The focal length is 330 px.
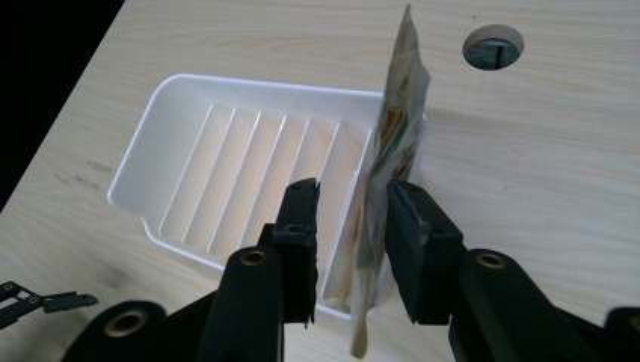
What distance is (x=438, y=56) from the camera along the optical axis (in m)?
0.307

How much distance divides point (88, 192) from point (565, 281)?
0.501 m

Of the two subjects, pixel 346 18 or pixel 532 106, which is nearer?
pixel 532 106

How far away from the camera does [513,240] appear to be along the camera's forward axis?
239 millimetres

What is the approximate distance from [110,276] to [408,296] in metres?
0.382

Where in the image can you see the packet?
(396, 113)

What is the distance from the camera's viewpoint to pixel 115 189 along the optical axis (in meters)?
0.268

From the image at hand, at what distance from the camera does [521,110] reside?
0.872 ft

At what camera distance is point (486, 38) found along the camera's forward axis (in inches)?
12.18

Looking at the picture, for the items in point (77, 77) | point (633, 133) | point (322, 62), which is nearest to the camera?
point (633, 133)

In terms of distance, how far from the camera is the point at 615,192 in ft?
0.747

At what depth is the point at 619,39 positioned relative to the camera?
0.258 meters

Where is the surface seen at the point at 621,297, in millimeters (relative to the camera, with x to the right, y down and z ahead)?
(194, 75, 210)

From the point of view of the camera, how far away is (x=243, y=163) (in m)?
0.264

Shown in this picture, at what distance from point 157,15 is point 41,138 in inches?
11.48

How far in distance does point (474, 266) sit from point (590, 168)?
238 millimetres

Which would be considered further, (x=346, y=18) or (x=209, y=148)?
(x=346, y=18)

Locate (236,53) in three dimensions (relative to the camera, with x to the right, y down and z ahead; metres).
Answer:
(-0.102, -0.156, 0.400)
